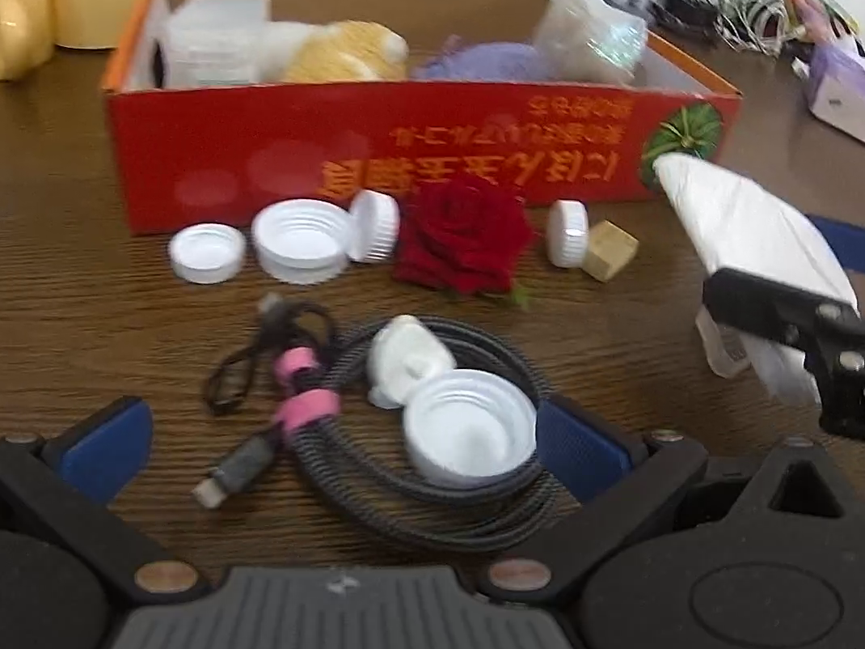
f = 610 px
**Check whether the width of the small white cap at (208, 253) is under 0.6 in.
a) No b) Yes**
a)

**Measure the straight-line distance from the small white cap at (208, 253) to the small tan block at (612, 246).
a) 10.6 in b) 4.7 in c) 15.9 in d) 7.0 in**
d)

